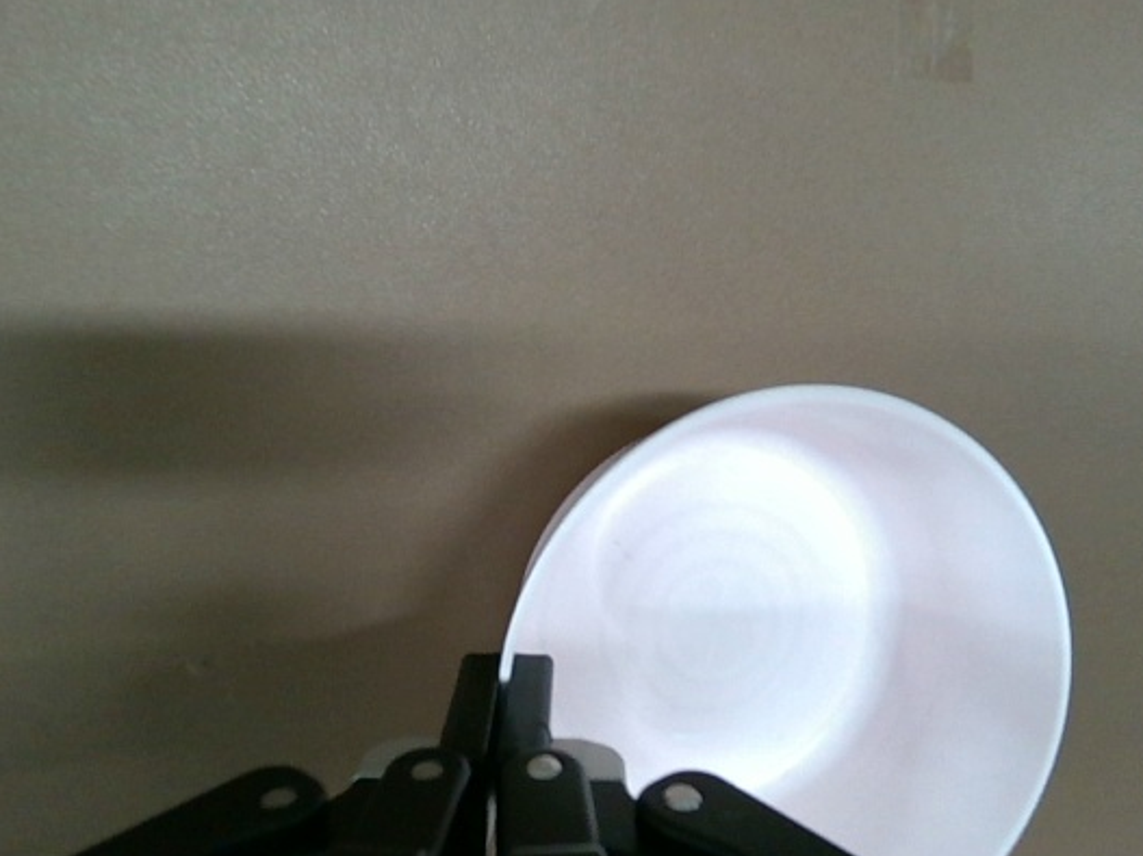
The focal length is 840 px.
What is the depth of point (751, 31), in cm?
19.1
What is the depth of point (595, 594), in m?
0.191
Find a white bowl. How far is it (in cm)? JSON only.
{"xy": [799, 599], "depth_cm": 20.1}
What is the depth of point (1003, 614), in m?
0.177
